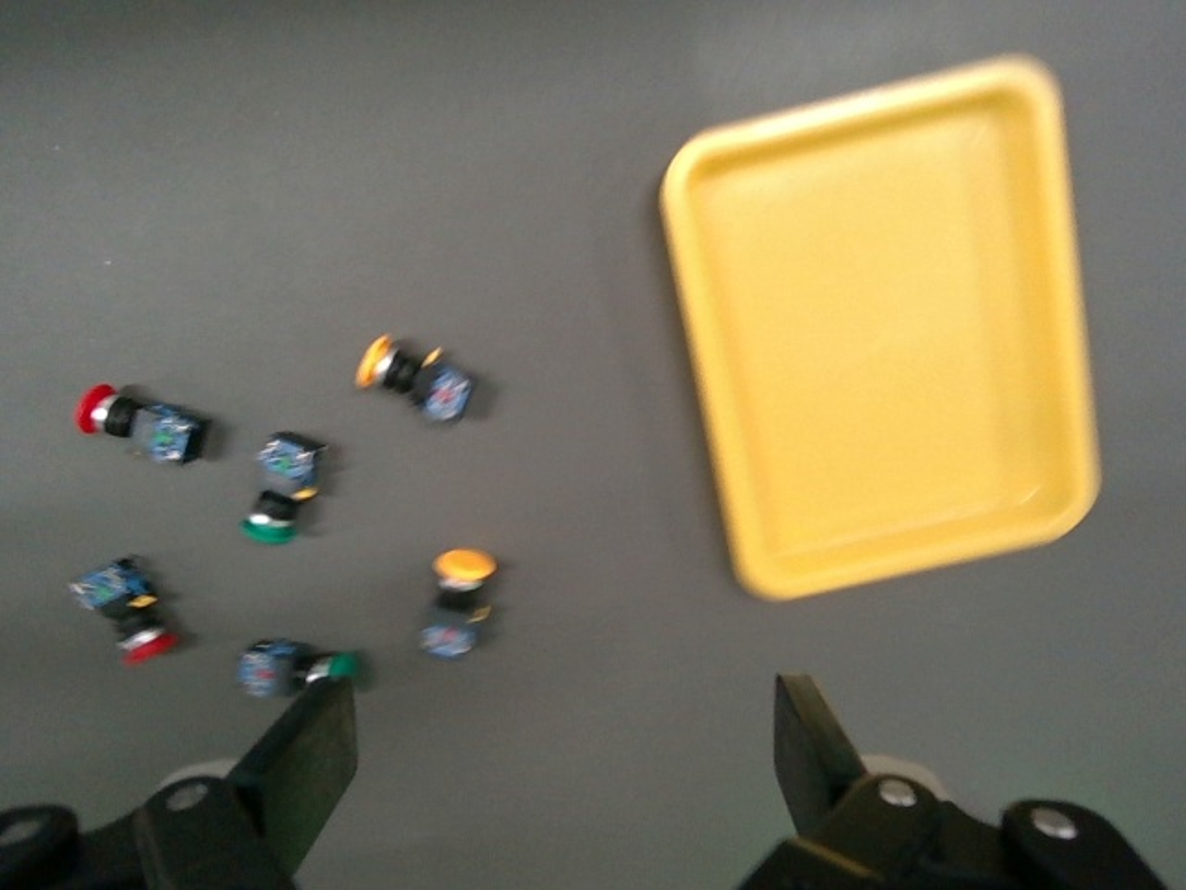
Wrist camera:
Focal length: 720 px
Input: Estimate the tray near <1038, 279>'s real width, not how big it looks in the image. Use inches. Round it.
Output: 11 in.
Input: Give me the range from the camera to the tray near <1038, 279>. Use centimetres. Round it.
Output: 50 cm.
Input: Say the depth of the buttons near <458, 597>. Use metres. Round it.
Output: 0.54 m.
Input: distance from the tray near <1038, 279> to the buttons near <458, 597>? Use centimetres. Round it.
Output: 48 cm.
